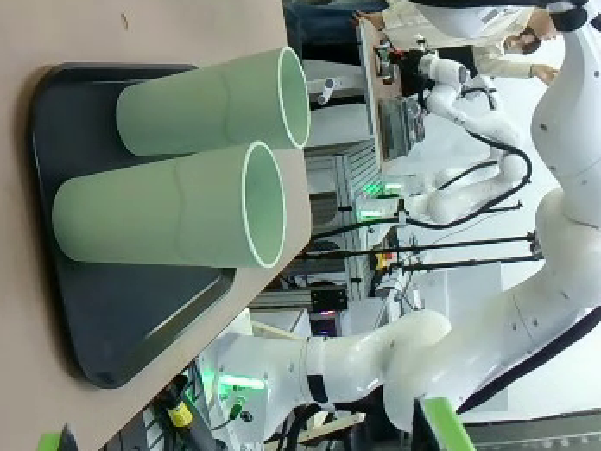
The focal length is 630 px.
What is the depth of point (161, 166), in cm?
41.3
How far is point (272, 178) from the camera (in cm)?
43.2
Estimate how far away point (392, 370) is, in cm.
88.6
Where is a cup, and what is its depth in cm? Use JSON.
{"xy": [246, 99], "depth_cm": 47.9}
